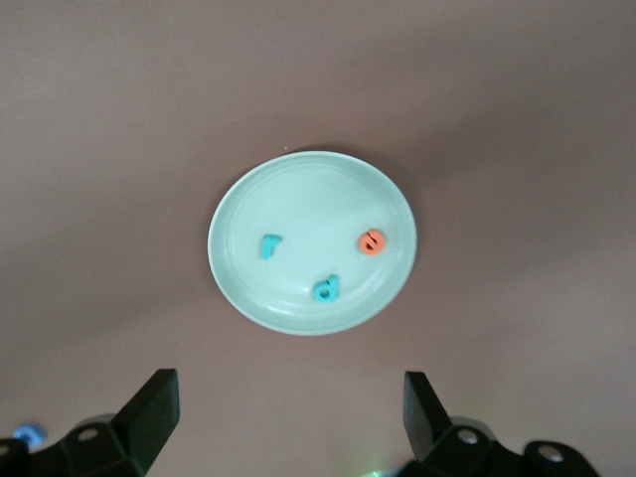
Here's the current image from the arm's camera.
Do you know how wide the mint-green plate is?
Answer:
197mm
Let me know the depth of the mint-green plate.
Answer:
366mm
